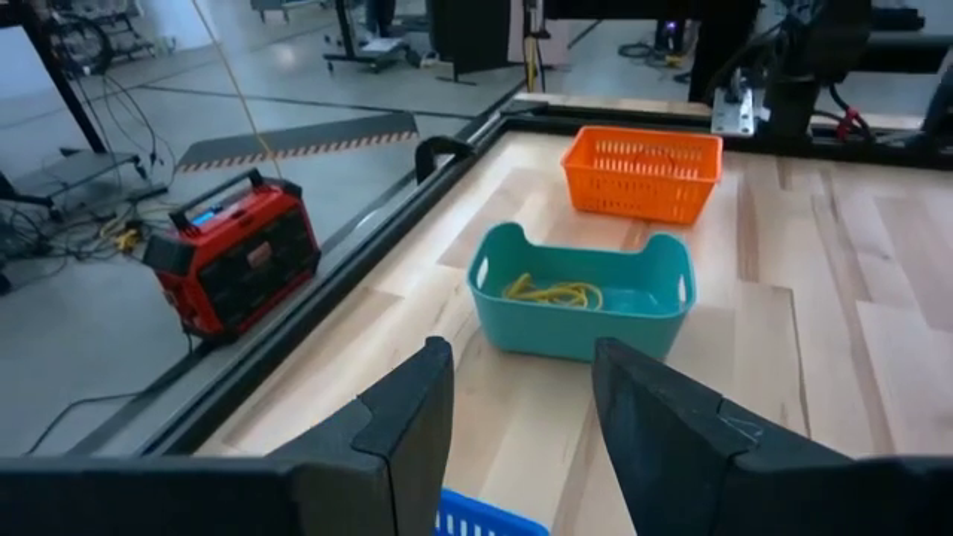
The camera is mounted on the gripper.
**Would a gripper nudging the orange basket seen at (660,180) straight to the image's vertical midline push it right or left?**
Left

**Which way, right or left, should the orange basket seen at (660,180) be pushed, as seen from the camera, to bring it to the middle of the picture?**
Left

